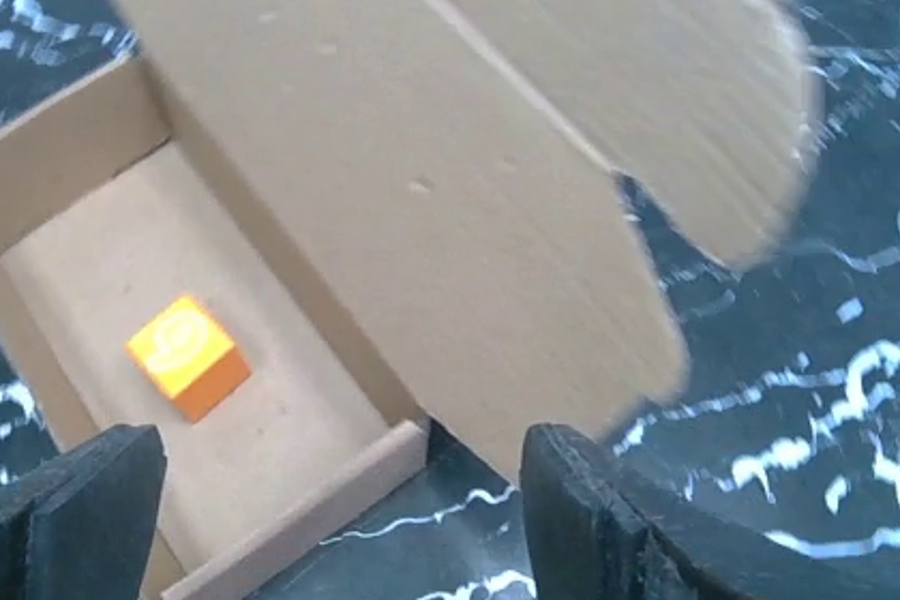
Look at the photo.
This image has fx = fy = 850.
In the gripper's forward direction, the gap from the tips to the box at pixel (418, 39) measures 130 millimetres.
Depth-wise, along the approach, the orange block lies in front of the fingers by 100 millimetres.
